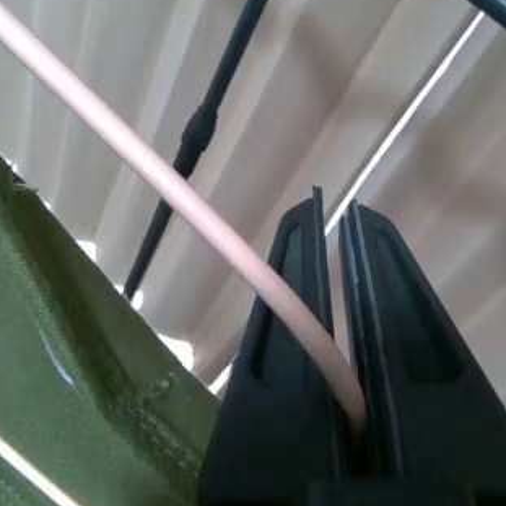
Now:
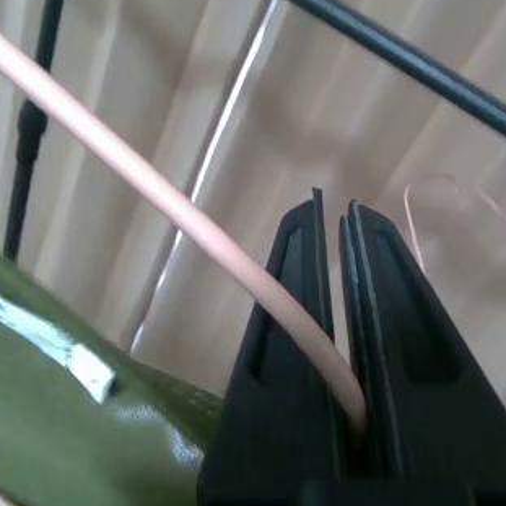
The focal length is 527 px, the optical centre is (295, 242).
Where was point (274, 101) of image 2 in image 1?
[439, 144]
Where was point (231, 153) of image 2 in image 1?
[379, 191]
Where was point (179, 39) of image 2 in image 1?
[345, 65]
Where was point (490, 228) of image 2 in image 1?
out of view
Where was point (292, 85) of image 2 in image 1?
[464, 129]
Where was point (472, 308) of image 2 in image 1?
out of view
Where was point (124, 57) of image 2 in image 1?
[284, 78]
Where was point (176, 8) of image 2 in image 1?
[351, 34]
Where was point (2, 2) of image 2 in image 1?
[167, 9]
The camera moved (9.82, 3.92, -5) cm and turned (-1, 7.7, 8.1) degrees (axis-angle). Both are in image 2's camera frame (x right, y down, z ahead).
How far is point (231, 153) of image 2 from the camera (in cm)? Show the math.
In image 1: (379, 191)
Lens distortion: small
With the camera's turn undone = (379, 191) rotated by (1, -7.7, -8.1) degrees = (299, 176)
Parallax in x = 299 − 231 = 68 px
Pixels from centre = 299 − 295 = 4 px
Depth = (focal length × move right − pixels from centre × move ahead) ÷ parallax = (527 × 9.82 − 4 × (-5)) ÷ 68 = (5175.14 − (-20)) ÷ 68 = 5195.14 ÷ 68 = 76.4 cm
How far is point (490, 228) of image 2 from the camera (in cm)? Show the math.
In image 1: out of view, so can't triangulate
Estimated depth ≈ 71.1 cm
